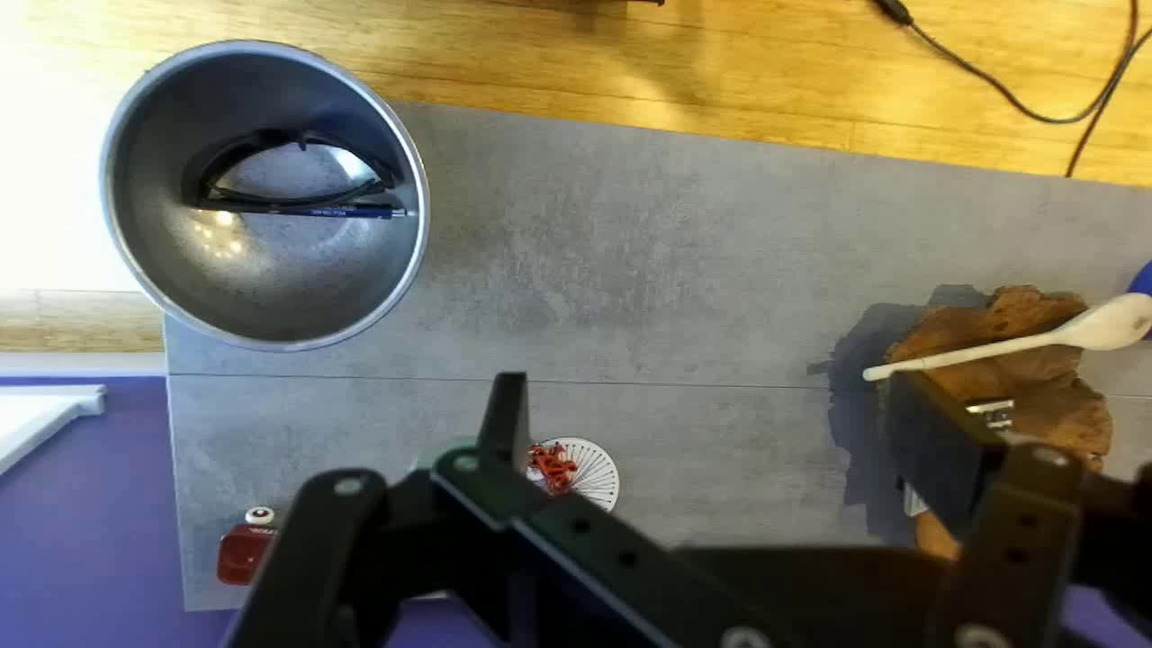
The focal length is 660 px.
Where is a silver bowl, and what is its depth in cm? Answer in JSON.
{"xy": [288, 301], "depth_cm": 49.4}
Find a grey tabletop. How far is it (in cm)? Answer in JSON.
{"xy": [667, 215], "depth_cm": 56.3}
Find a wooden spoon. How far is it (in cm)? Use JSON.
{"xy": [1035, 344], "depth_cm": 61.2}
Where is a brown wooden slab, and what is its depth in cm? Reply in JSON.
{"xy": [1062, 396], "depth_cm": 68.4}
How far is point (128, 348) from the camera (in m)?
1.23
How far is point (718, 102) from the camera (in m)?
1.31
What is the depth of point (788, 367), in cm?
63.1
